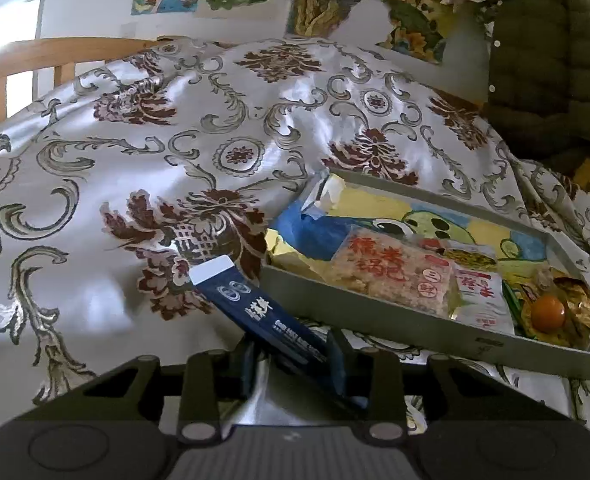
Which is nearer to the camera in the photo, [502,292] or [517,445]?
[517,445]

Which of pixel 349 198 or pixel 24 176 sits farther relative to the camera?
pixel 349 198

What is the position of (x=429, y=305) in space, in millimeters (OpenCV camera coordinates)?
(95, 45, 207)

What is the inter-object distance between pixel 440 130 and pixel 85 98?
599 mm

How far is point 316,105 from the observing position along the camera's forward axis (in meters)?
0.50

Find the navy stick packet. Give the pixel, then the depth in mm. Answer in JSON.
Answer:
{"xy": [259, 307], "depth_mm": 133}

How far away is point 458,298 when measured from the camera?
0.23m

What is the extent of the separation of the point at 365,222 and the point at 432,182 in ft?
0.64

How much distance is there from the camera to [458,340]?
18.9 cm

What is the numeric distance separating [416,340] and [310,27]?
39.18 inches

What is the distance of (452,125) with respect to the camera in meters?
0.55

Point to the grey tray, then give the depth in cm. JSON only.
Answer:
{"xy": [418, 333], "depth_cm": 19.5}

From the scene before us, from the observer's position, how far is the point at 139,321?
0.16 metres

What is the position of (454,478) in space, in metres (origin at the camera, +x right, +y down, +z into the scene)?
(0.028, 0.041, 0.038)

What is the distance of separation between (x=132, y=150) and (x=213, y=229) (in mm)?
153

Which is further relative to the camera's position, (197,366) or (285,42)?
(285,42)

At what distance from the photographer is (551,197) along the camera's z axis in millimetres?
467

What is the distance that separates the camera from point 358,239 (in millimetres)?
265

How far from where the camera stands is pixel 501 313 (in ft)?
0.70
